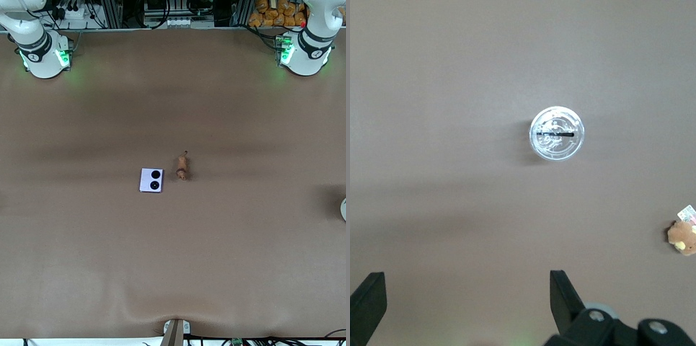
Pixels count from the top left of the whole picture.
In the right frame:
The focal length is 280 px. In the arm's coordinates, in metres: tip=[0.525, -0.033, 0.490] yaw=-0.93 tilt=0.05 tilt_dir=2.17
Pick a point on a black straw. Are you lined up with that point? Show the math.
Black straw: pixel (556, 134)
Where the gripper would land: (490, 175)
Offset right in the picture ≈ 0.124 m
Offset up in the picture ≈ 0.089 m
Picture right, in the arm's axes = (cos(yaw), sin(yaw)) = (cos(-0.93), sin(-0.93)) = (0.598, -0.802)
Picture up, in the arm's axes = (-sin(yaw), cos(yaw)) = (0.802, 0.598)
Move = offset right · picture right + offset up · picture up = 0.124 · (0.598, -0.802) + 0.089 · (0.802, 0.598) = (0.146, -0.046) m
New position = tip + move = (0.525, -0.033) + (0.146, -0.046) = (0.671, -0.079) m
Distance to move = √(0.146² + (-0.046)²) = 0.153 m
Lined up (within 0.02 m)? 0.153 ≥ 0.02, so no
